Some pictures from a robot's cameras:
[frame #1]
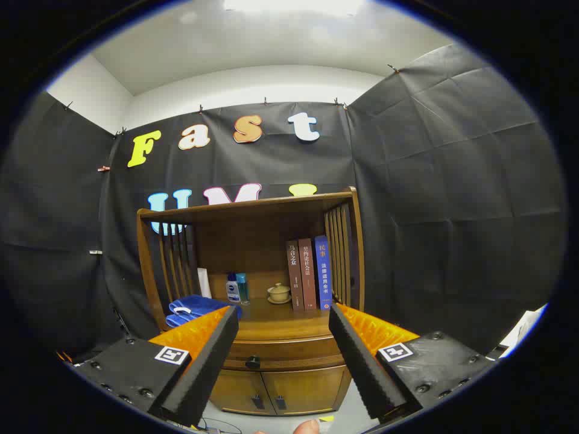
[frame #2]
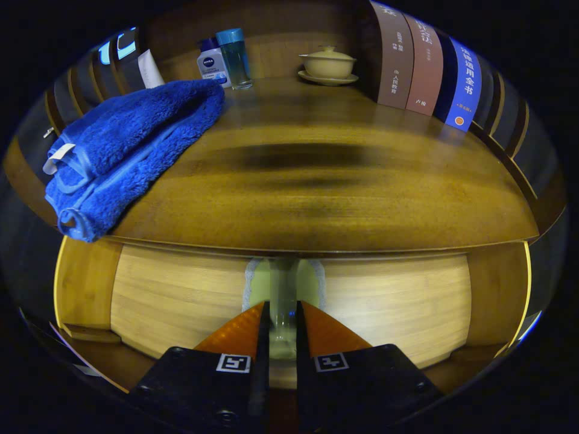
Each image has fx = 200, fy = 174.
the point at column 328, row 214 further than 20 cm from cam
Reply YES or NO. NO
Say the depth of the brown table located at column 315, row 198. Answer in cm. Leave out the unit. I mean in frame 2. 10
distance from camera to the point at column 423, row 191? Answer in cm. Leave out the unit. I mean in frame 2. 10
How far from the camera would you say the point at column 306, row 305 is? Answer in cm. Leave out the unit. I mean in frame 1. 57
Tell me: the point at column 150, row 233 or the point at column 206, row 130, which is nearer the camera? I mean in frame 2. point at column 150, row 233
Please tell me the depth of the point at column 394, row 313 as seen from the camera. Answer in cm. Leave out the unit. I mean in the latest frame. 16
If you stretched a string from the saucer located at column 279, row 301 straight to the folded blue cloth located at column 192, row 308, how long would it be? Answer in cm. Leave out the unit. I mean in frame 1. 30
